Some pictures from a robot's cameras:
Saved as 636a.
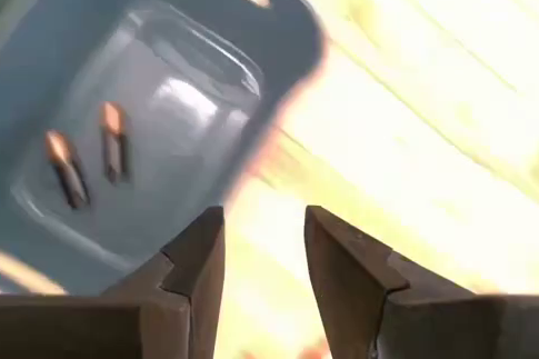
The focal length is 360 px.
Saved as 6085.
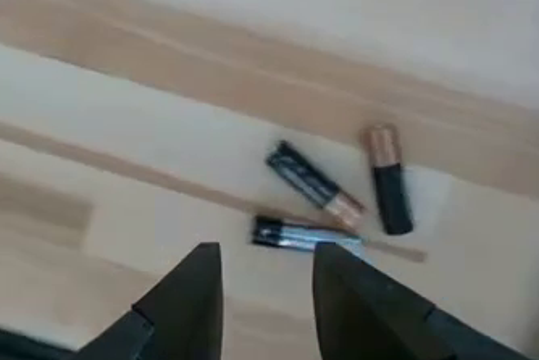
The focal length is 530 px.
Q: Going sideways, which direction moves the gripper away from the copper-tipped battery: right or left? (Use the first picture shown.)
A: Right.
